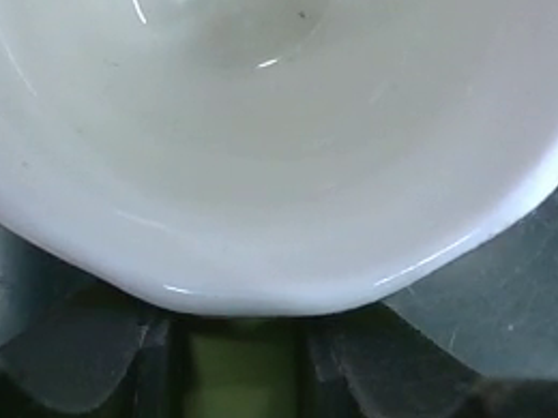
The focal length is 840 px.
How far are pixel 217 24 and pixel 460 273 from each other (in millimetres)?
122

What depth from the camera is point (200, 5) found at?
124mm

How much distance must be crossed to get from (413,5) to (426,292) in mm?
116

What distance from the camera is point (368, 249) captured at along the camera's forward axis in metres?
0.098

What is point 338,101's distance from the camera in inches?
4.64

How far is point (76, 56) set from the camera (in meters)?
0.108

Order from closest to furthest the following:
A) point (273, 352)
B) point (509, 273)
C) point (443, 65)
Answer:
point (273, 352), point (443, 65), point (509, 273)

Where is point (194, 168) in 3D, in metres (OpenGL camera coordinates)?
(-0.011, 0.005, -0.108)

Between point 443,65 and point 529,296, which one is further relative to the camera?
point 529,296

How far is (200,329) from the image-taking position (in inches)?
3.59

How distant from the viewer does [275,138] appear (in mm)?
115

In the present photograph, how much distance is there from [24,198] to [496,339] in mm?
169

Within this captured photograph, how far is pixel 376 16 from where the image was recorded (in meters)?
0.122

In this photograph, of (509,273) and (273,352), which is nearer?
(273,352)

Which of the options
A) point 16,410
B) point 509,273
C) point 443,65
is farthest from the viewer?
point 509,273

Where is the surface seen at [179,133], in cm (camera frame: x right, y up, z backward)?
(-1.4, 1.0, -11.3)

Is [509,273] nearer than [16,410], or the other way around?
[16,410]

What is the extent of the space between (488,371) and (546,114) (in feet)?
0.474

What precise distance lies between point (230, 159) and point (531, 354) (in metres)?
0.148

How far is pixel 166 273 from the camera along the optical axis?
0.094m

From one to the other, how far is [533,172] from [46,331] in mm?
55

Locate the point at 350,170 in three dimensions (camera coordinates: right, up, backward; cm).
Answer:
(0.9, 0.5, -10.8)

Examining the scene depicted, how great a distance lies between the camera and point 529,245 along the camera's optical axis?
0.227 metres
